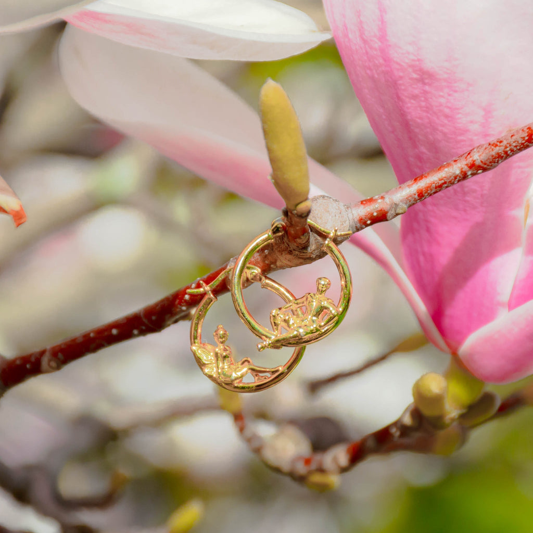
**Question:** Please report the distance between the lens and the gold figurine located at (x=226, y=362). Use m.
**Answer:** Roughly 0.139 m.

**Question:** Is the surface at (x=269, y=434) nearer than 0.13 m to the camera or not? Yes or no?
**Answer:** No

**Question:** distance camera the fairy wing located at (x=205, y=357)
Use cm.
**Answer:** 13.8 cm.

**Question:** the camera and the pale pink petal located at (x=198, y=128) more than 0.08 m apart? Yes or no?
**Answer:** Yes

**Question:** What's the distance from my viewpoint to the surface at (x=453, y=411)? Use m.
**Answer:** The depth is 0.163 m.

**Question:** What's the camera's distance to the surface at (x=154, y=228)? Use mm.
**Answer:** It's roughly 229 mm from the lens.

